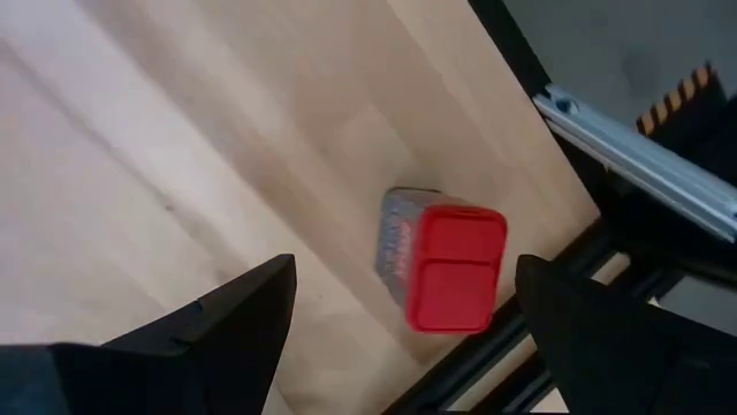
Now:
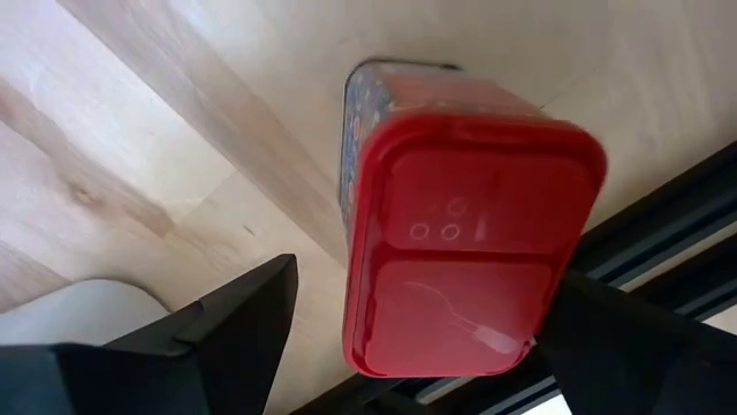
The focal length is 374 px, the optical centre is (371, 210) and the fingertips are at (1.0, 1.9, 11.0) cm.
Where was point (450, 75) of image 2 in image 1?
[439, 194]
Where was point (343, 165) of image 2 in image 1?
[379, 246]
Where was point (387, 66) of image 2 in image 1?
[404, 193]
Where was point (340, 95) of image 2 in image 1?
[375, 210]
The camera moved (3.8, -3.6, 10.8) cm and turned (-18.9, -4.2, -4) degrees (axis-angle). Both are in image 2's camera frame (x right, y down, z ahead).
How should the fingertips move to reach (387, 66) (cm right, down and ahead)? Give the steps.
Same point in image 1: (404, 193)
Lens distortion: small
Without the rotation = (404, 193) rotated by (18.9, 4.2, 4) degrees = (441, 66)
Parallax in x = 441 − 387 = 54 px
Pixels from centre = 441 − 371 = 70 px
Depth = (focal length × move right − pixels from centre × move ahead) ÷ parallax = (374 × 3.8 − 70 × 10.8) ÷ 54 = (1421.2 − 756) ÷ 54 = 665.2 ÷ 54 = 12.3 cm
Right of the camera = (x − centre x) × depth ÷ focal length = (387 − 371) × 12.3 ÷ 374 = 0.5 cm
Down from the camera = (y − centre y) × depth ÷ focal length = (66 − 210) × 12.3 ÷ 374 = -4.7 cm
From the fingertips = (right, down, depth) − fingertips = (0.5, -4.7, 12.3) − (1.0, 1.9, 11.0) = (-0.5, -6.6, 1.3) cm
Between the fingers? no
